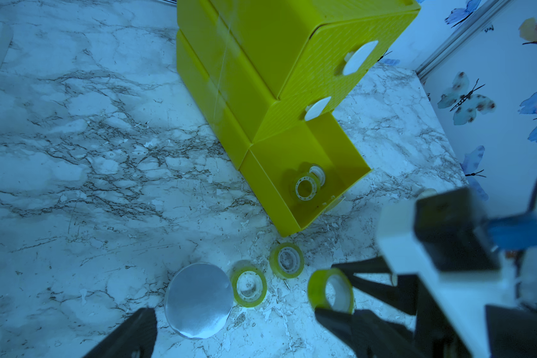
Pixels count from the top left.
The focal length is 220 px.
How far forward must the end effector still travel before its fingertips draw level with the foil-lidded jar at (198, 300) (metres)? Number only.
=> 0.074
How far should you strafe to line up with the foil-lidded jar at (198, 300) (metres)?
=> 0.050 left
